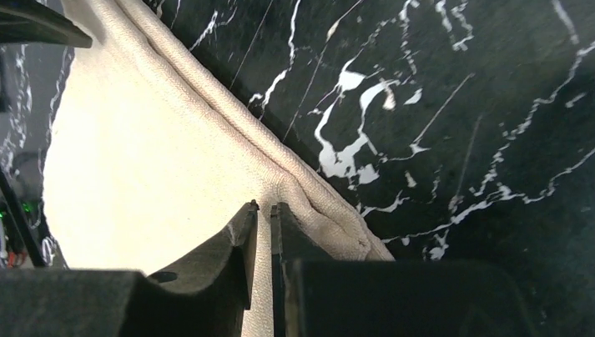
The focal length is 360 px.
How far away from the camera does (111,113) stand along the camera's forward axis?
0.742 ft

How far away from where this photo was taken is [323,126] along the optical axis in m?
0.14

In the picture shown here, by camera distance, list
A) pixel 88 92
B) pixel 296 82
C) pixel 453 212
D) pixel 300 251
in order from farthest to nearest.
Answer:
pixel 88 92
pixel 296 82
pixel 453 212
pixel 300 251

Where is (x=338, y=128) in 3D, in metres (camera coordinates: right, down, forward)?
(0.015, -0.015, 0.134)

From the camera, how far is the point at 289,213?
128mm

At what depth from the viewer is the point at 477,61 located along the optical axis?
0.10 meters

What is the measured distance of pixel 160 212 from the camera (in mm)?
209

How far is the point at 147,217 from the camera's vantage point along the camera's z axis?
0.22 m

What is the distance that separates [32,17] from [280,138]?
14.2cm

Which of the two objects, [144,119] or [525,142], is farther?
[144,119]

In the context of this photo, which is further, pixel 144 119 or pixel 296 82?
pixel 144 119

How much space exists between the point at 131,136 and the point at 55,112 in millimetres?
137

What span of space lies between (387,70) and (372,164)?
3.2cm

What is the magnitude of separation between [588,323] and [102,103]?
258 mm

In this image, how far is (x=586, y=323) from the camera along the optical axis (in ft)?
0.32

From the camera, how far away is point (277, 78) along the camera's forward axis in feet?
0.48

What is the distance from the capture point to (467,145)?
109mm

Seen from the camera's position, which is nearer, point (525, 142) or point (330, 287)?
point (330, 287)

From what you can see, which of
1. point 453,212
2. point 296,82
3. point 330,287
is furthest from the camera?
point 296,82

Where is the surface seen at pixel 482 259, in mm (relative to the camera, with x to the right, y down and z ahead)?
(55, 27, 110)

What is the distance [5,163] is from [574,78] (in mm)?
531

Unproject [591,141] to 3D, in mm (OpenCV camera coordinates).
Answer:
(72, -7, 92)

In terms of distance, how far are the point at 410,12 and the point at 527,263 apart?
0.266 ft
